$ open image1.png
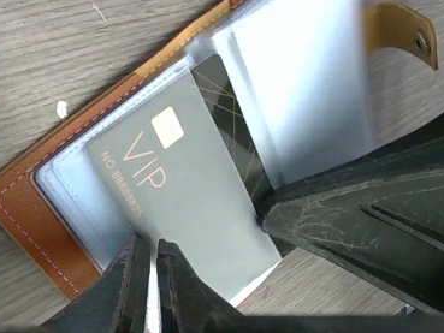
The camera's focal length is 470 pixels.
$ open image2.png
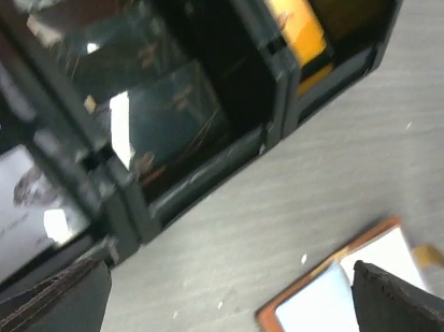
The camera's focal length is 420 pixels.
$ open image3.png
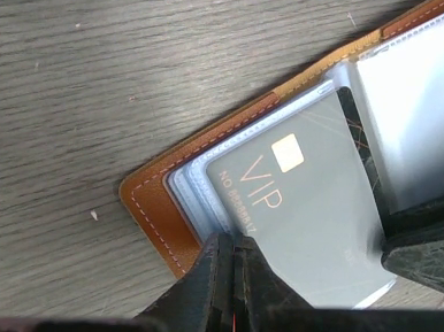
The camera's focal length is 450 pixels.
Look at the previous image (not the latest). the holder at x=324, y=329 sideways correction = right by 7.3 cm
